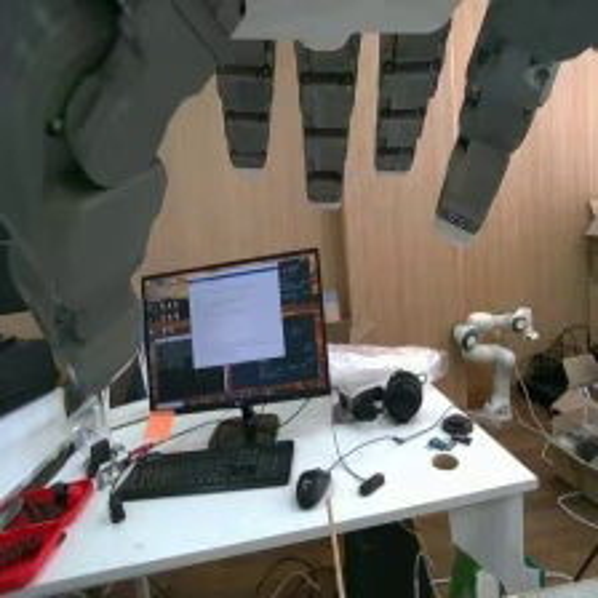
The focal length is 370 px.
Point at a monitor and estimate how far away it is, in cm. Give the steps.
Position in the image: (238, 335)
Endpoints: (149, 357), (324, 341)
Apparent size = √((324 - 149)² + (357 - 341)²) = 176 px
Real size ≈ 52.4 cm
Distance from the camera = focal length · real size / apparent size = 370 · 52.4 / 176 = 110.2 cm
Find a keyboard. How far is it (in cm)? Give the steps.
Position in the image: (265, 465)
Endpoints: (127, 479), (289, 462)
Apparent size = √((289 - 127)² + (479 - 462)²) = 163 px
Real size ≈ 42.1 cm
Distance from the camera = focal length · real size / apparent size = 370 · 42.1 / 163 = 95.6 cm
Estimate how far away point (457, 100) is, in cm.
254.8
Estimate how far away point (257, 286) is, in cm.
106.0
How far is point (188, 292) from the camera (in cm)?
108.1
